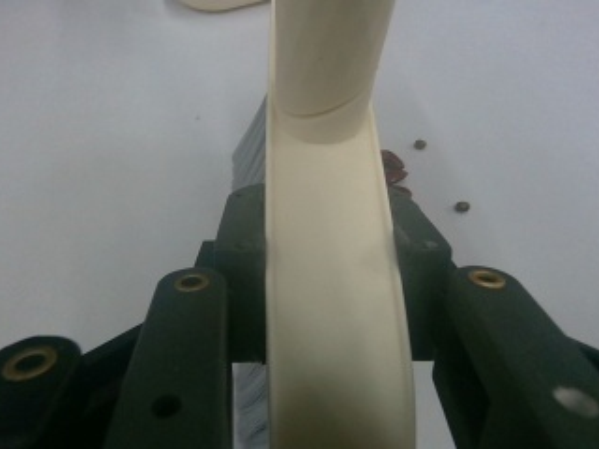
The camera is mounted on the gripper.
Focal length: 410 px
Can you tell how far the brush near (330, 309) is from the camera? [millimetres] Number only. 76
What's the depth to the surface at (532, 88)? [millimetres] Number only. 221
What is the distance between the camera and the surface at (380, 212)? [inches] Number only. 3.4
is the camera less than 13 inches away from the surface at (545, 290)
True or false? True
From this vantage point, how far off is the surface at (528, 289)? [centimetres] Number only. 16.4
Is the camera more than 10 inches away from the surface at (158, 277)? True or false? False
